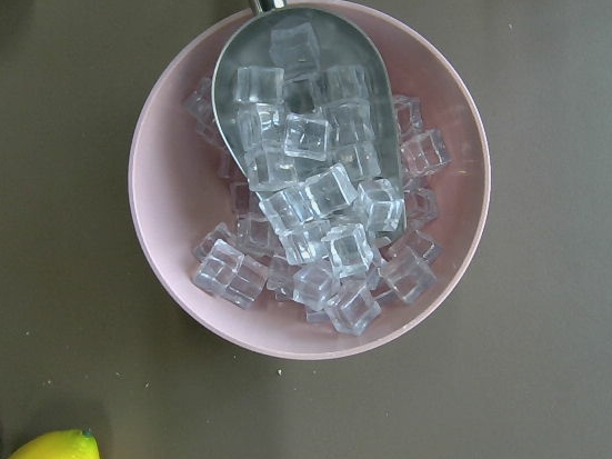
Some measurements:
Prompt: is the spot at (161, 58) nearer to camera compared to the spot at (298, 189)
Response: No

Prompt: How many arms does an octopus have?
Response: Eight arms

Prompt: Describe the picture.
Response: A metal scoop rests among clear ice cubes in a pink bowl on a grey-brown surface, with part of a yellow lemon-like object at the lower left.

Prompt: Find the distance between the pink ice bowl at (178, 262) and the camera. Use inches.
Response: 12.2

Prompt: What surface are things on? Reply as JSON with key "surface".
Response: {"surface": "plain grey-brown surface"}

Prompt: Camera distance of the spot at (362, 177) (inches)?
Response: 11.4

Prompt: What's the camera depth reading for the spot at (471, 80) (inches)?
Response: 14.8

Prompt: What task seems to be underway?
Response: Scooping ice cubes

